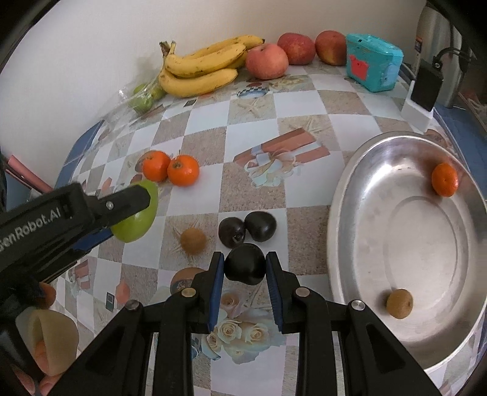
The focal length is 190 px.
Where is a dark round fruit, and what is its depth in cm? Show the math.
Location: (244, 266)
Edges: (241, 282), (250, 243)
Size in pixels = √((250 − 241)² + (282 − 243)²) = 40 px
Real size ≈ 2.6 cm
Depth = focal length × real size / size in pixels = 190 × 2.6 / 40 = 12.3 cm
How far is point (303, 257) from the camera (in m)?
0.148
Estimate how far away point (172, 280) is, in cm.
17.1
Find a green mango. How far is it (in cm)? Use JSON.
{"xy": [134, 227], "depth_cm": 12.1}
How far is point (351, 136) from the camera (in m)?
0.178
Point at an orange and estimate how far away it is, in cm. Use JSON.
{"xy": [156, 162], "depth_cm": 20.4}
